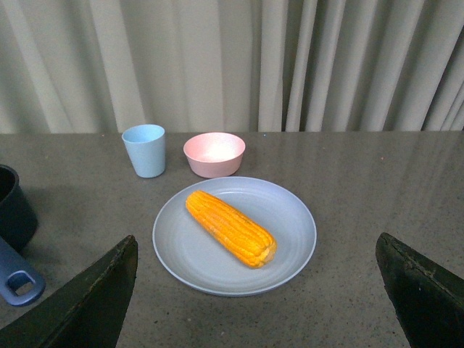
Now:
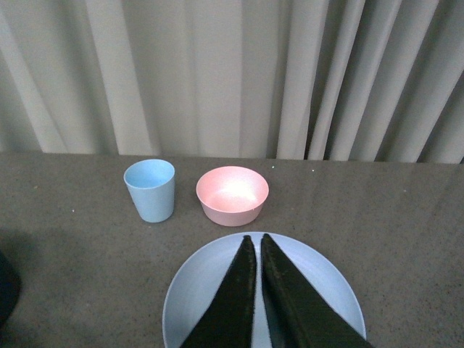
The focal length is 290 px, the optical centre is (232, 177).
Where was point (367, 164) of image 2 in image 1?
[336, 133]
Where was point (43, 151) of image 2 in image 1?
[52, 131]
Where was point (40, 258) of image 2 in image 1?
[53, 204]
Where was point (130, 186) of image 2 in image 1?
[126, 142]
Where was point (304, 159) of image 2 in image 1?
[282, 130]
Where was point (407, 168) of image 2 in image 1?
[371, 135]
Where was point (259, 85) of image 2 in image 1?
[237, 64]
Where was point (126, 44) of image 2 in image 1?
[122, 30]
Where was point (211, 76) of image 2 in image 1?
[195, 57]
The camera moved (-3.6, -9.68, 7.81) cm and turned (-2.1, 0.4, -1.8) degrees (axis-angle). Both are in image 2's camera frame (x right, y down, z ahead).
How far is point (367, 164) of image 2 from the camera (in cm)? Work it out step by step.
In image 1: (336, 133)
Lens distortion: small
Without the rotation = (336, 133) rotated by (2.1, -0.4, 1.8) degrees = (336, 125)
Parallax in y = 125 − 164 = -39 px
Pixels from centre = 125 − 177 = -52 px
Depth = (focal length × move down − pixels from centre × move ahead) / parallax = (290 × (-9.68) − (-52) × 7.81) / (-39) = (-2807.2 − (-406.12)) / (-39) = -2401.08 / (-39) = 61.6 cm
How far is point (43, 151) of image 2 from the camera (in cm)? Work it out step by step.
In image 1: (52, 131)
Lens distortion: small
Without the rotation = (52, 131) rotated by (2.1, -0.4, 1.8) degrees = (50, 114)
Parallax in y = 114 − 151 = -37 px
Pixels from centre = 114 − 177 = -63 px
Depth = (focal length × move down − pixels from centre × move ahead) / parallax = (290 × (-9.68) − (-63) × 7.81) / (-37) = (-2807.2 − (-492.03)) / (-37) = -2315.17 / (-37) = 62.6 cm
